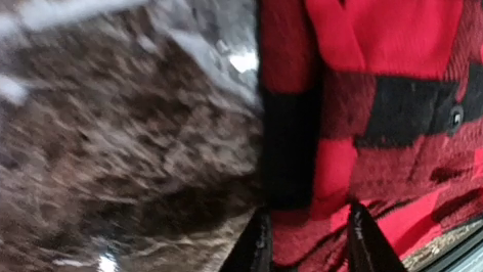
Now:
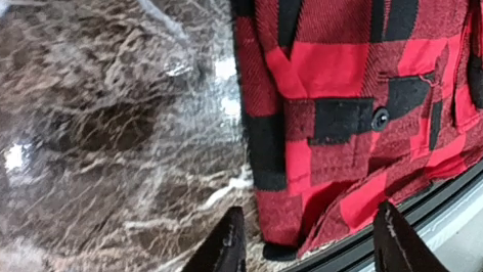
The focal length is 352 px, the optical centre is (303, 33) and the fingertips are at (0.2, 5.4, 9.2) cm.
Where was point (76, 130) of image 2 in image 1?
[133, 219]
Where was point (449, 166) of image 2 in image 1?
out of view
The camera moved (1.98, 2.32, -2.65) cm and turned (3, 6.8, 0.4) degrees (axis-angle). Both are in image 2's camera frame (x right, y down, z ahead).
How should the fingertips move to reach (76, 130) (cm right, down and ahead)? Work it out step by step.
Match in image 1: (133, 219)
Lens distortion: too large to triangulate
Depth by eye ≈ 9.8 cm
Right of the camera ≈ -7.6 cm
Down from the camera ≈ 3.2 cm
From the fingertips = (right, down, depth) − fingertips = (-7.6, 3.2, 9.8) − (0.2, 5.4, 9.2) = (-7.8, -2.2, 0.6) cm
Between the fingers? no
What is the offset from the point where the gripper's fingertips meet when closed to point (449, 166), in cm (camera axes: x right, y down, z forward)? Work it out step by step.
Match in image 1: out of view, so can't triangulate
Depth by eye ≈ 23.2 cm
Right of the camera ≈ 10.8 cm
Down from the camera ≈ 9.8 cm
From the fingertips = (right, down, depth) − fingertips = (10.8, 9.8, 23.2) − (0.2, 5.4, 9.2) = (10.6, 4.4, 14.0) cm
Between the fingers? no
